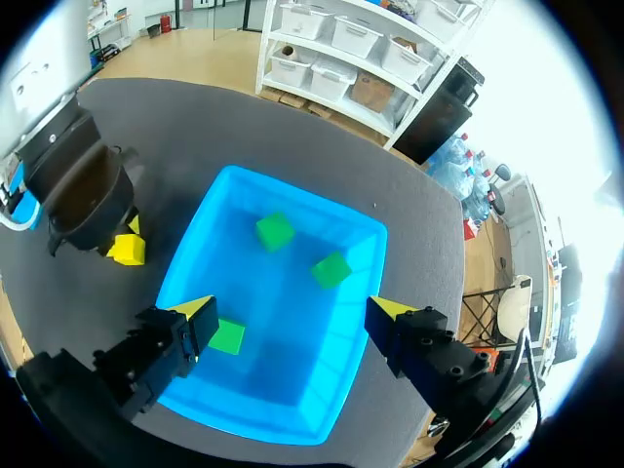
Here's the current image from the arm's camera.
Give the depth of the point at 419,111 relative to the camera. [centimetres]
103.0 centimetres
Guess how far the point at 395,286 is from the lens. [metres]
0.249 metres
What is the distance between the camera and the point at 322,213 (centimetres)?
19.2 centimetres
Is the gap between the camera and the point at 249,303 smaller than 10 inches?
yes
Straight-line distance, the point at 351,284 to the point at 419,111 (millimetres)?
1382 millimetres
